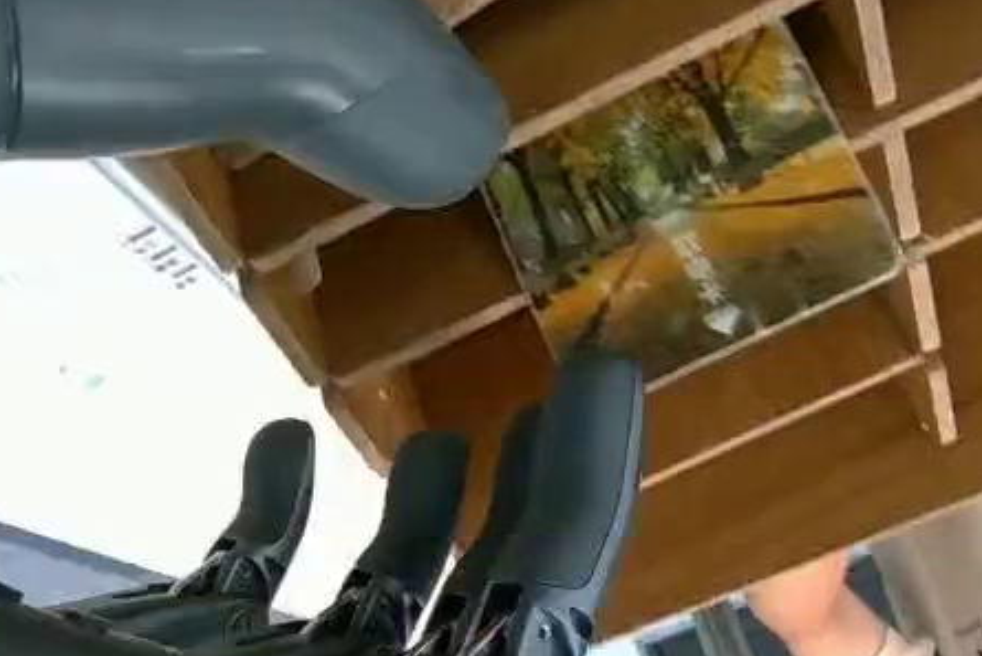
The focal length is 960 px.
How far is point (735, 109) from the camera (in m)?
0.153
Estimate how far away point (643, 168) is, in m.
0.157
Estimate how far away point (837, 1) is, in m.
0.142
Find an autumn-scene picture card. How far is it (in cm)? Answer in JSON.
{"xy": [698, 202], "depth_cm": 15.5}
